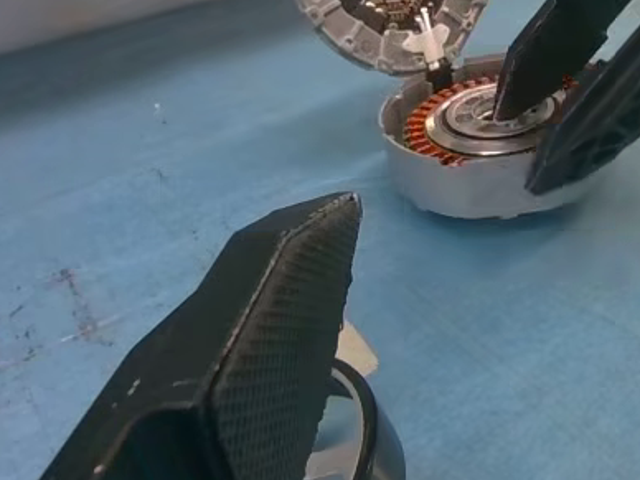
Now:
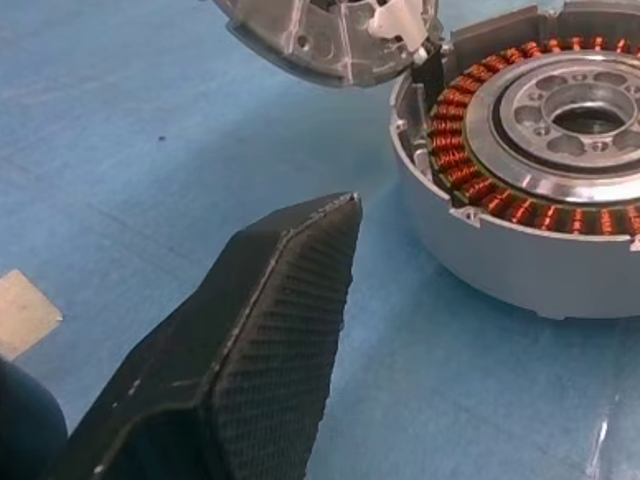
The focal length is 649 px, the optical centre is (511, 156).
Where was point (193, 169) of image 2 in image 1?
[472, 257]
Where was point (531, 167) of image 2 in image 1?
moved
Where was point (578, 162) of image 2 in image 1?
moved
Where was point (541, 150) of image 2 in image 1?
moved
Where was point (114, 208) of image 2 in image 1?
[411, 282]
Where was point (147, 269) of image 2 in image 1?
[434, 337]
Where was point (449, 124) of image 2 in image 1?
moved
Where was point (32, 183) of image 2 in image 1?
hidden
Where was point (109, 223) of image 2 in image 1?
[407, 293]
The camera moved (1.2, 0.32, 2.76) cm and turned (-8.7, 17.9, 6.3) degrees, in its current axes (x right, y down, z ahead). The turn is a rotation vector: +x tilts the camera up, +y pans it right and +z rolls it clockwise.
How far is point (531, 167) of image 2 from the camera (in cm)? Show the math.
Match in image 1: it moved, so can't triangulate
Estimated depth ~ 14.2 cm
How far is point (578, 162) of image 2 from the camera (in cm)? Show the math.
Match in image 1: it moved, so can't triangulate
Estimated depth ~ 14.1 cm
